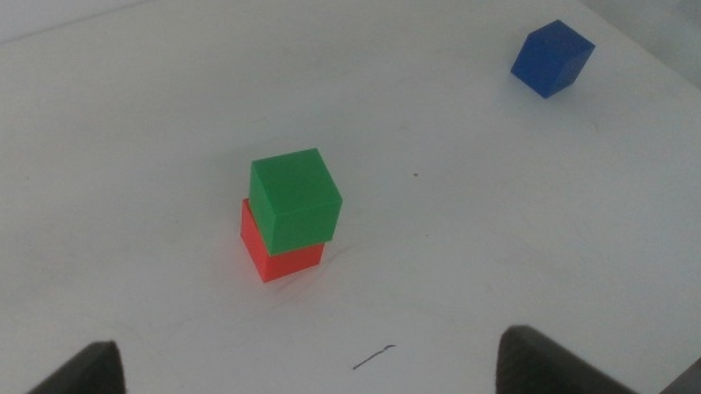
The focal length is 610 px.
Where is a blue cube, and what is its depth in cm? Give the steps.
Location: (552, 56)
Opposite edges: (526, 40), (576, 77)
Size in the image = √((576 - 526)² + (77 - 40)²) = 62 px
True size ≈ 6.6 cm
Depth = focal length × true size / size in the image = 610 × 6.6 / 62 = 64.9 cm
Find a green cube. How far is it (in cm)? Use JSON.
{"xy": [296, 194], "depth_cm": 42.5}
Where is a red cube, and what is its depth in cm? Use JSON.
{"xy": [288, 262], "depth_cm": 48.7}
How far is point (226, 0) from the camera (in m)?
0.742
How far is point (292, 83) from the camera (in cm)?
67.0
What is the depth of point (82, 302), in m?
0.473
